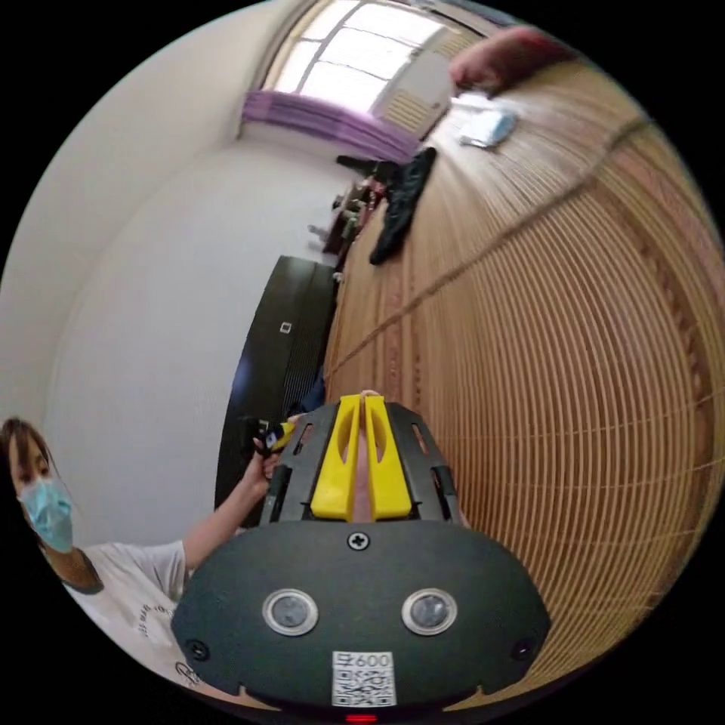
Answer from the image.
depth reading for pixel [525, 309]: 17.7 centimetres
depth reading for pixel [352, 371]: 63.8 centimetres
depth reading for pixel [386, 375]: 43.1 centimetres
depth reading for pixel [310, 241]: 154.3 centimetres
depth reading for pixel [299, 248]: 148.8 centimetres
depth reading for pixel [223, 387]: 108.0 centimetres
depth of pixel [444, 353]: 28.9 centimetres
pixel [310, 241] distance from pixel [444, 353]: 171.6 centimetres
